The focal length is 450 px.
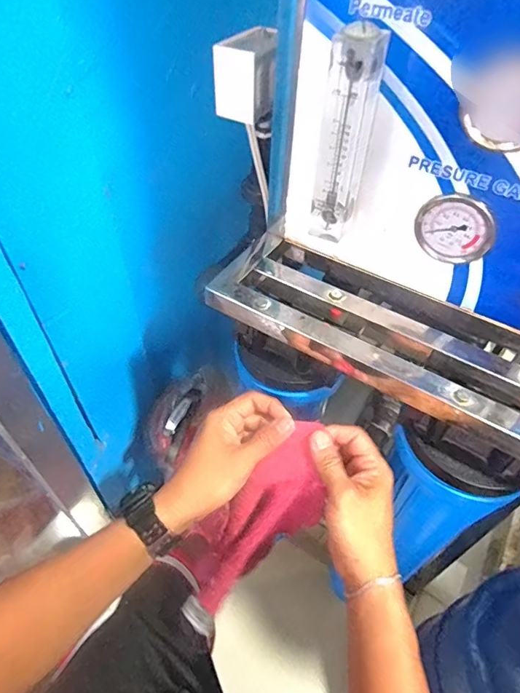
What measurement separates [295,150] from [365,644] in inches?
17.14

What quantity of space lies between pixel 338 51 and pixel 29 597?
0.497 m

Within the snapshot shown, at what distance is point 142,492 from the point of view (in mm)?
415

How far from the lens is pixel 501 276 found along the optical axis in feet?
1.312

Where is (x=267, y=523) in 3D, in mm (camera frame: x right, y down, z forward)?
(7, 181, 465)

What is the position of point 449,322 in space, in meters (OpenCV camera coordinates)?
(0.194, -0.025, 0.461)

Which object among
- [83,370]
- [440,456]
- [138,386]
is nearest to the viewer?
[440,456]

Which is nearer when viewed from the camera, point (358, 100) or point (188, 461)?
point (358, 100)

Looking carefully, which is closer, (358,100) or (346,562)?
(358,100)

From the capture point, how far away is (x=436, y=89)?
0.330 metres

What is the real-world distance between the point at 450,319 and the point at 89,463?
0.521 m

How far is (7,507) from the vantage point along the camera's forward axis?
3.325 feet

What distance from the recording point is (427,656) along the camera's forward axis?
0.674 meters

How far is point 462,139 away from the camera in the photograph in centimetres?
34.3

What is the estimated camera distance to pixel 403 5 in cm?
31.2

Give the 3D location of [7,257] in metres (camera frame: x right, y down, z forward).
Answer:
(-0.229, -0.081, 0.395)

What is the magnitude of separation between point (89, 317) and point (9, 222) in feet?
0.564

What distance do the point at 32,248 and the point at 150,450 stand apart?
1.304ft

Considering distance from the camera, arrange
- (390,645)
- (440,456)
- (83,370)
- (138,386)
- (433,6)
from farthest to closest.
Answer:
(138,386) > (83,370) > (440,456) > (390,645) > (433,6)

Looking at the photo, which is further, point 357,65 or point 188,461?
point 188,461

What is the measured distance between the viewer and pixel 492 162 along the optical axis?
342mm

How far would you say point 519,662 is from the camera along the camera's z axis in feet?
1.804

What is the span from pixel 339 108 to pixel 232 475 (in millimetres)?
321
